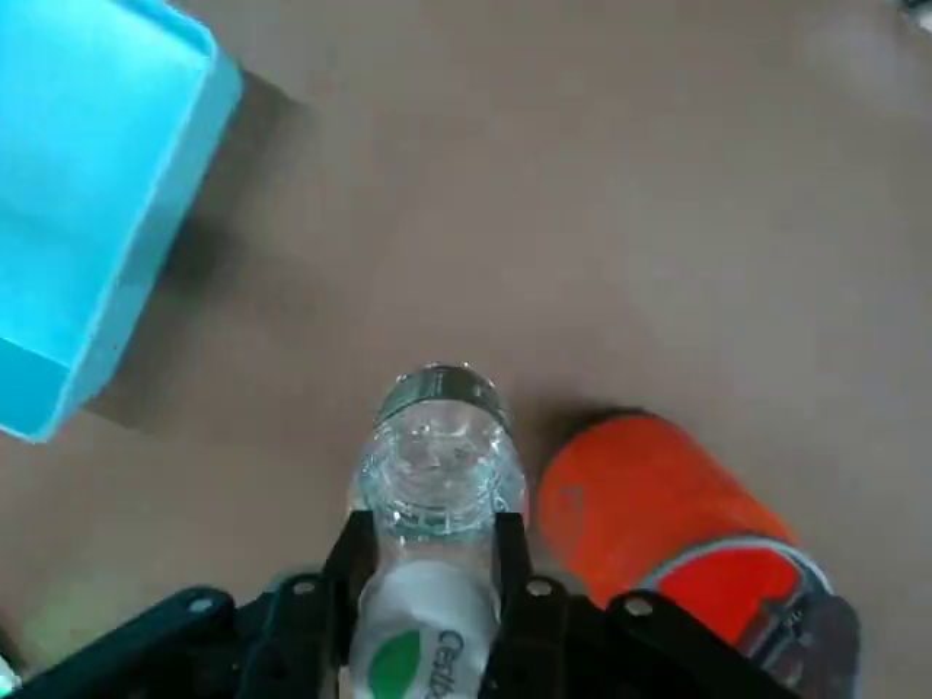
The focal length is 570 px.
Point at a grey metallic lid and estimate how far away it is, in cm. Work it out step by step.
Position in the image: (439, 382)
Edge pixels: (389, 393), (500, 399)
Apparent size = sqrt((500 - 389)^2 + (399 - 393)^2) = 111 px
Actual size ≈ 4.1 cm
Distance = focal length * actual size / apparent size = 570 * 4.1 / 111 = 21.1 cm
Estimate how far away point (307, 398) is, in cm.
53.1
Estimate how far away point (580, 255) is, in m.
0.52
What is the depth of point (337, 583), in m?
0.12
